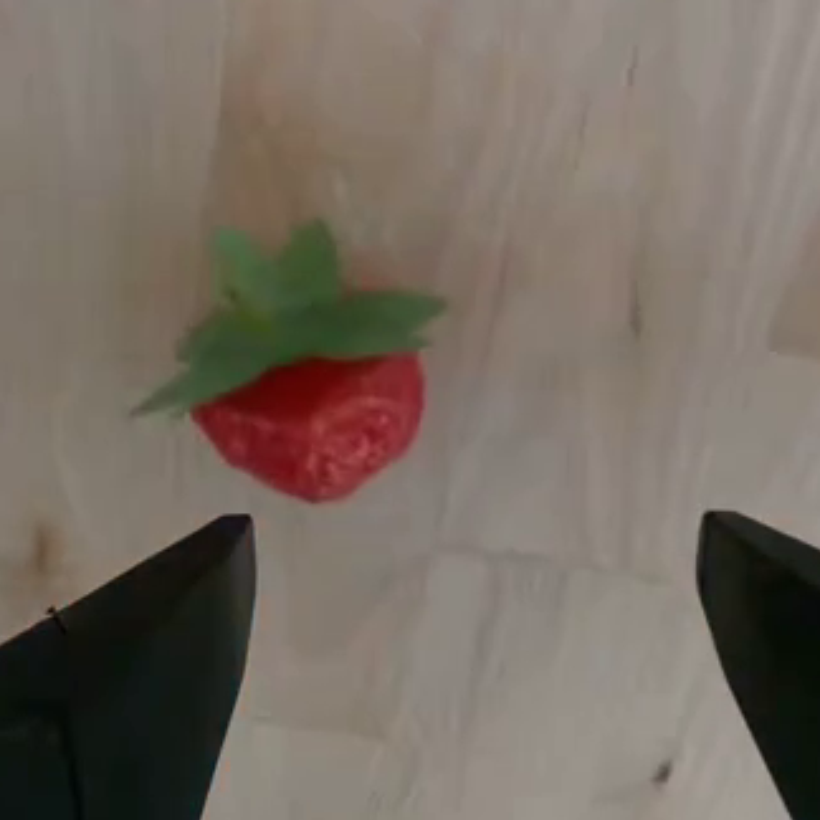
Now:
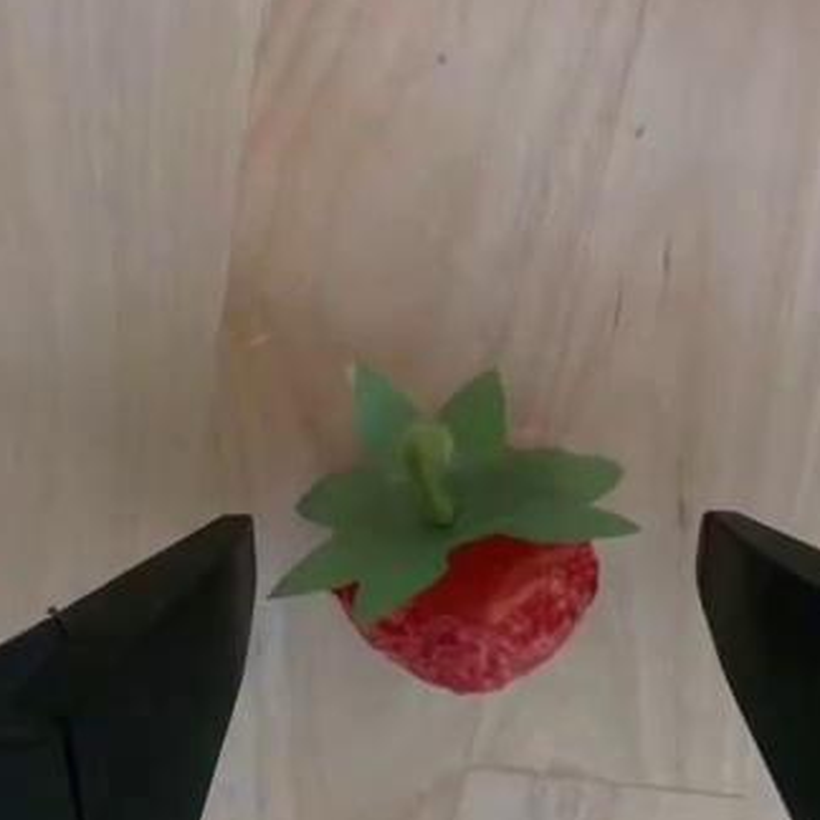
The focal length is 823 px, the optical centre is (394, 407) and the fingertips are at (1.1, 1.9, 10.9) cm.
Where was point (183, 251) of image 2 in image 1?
[180, 58]
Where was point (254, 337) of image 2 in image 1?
[247, 141]
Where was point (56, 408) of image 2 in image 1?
[65, 211]
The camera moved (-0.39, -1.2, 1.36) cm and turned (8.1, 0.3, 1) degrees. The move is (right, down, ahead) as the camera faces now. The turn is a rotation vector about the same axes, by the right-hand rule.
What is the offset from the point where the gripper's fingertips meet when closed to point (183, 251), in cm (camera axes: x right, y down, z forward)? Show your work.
In image 1: (180, 58)
Lens distortion: small
Without the rotation = (180, 58) rotated by (-8.1, -0.3, -1) degrees = (181, 192)
Disparity in y = 192 - 251 = -59 px
Pixels from centre = 192 - 407 = -215 px
Depth = (focal length · move down - pixels from centre · move ahead) / disparity = (823 · (-1.2) - (-215) · 1.36) / (-59) = (-987.6 - (-292.4)) / (-59) = -695.2 / (-59) = 11.8 cm
Right of the camera = (x - centre x) · depth / focal length = (183 - 394) · 11.8 / 823 = -3.0 cm
Down from the camera = (y - centre y) · depth / focal length = (251 - 407) · 11.8 / 823 = -2.2 cm
From the fingertips = (right, down, depth) - fingertips = (-3.0, -2.2, 11.8) - (1.1, 1.9, 10.9) = (-4.1, -4.1, 0.9) cm
Between the fingers? no
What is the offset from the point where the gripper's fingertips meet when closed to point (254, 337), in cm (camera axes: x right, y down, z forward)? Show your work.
In image 1: (247, 141)
Lens distortion: small
Without the rotation = (247, 141) rotated by (-8.1, -0.3, -1) degrees = (244, 267)
Disparity in y = 267 - 337 = -70 px
Pixels from centre = 267 - 407 = -140 px
Depth = (focal length · move down - pixels from centre · move ahead) / disparity = (823 · (-1.2) - (-140) · 1.36) / (-70) = (-987.6 - (-190.4)) / (-70) = -797.2 / (-70) = 11.4 cm
Right of the camera = (x - centre x) · depth / focal length = (254 - 394) · 11.4 / 823 = -1.9 cm
Down from the camera = (y - centre y) · depth / focal length = (337 - 407) · 11.4 / 823 = -1.0 cm
From the fingertips = (right, down, depth) - fingertips = (-1.9, -1.0, 11.4) - (1.1, 1.9, 10.9) = (-3.0, -2.9, 0.5) cm
Between the fingers? no
